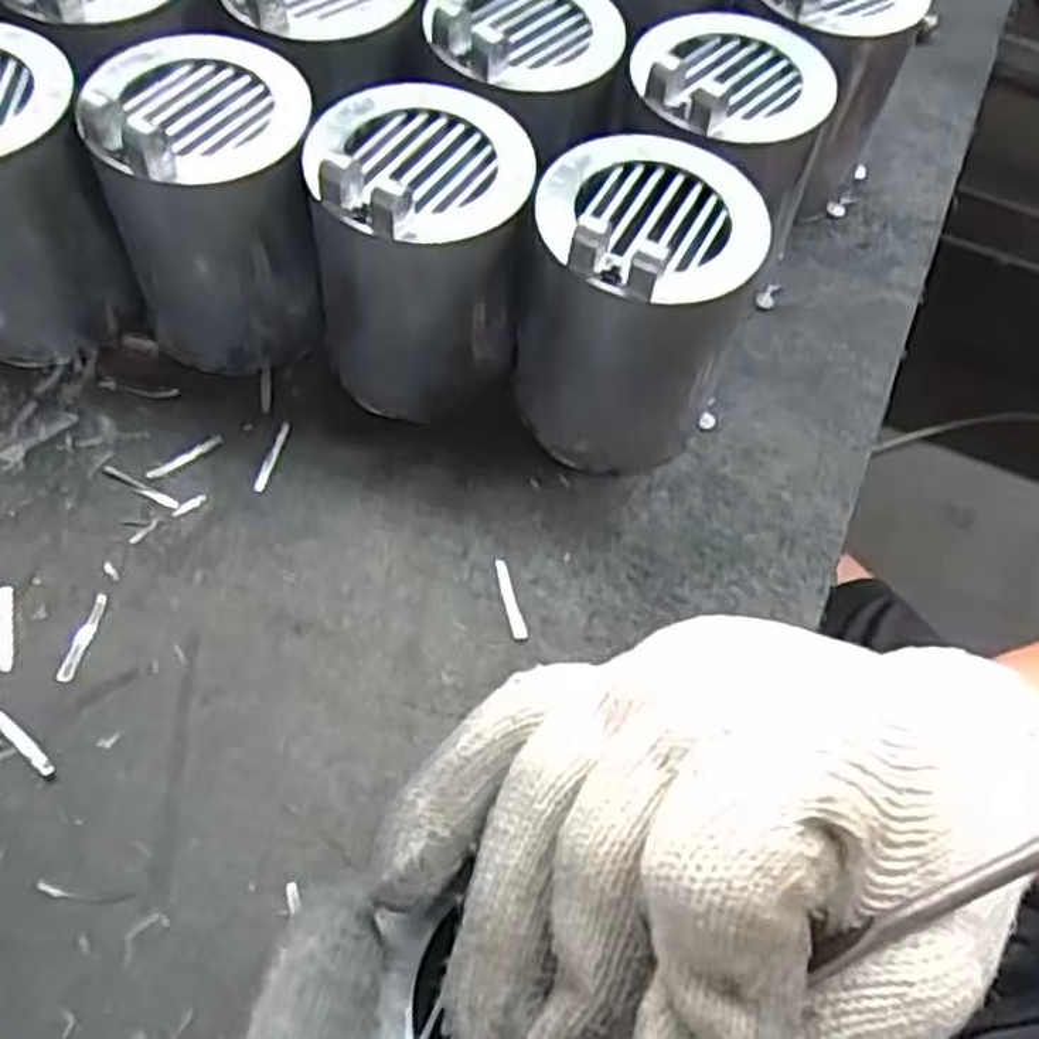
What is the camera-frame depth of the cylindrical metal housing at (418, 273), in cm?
41.1
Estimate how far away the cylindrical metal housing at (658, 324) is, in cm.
40.2
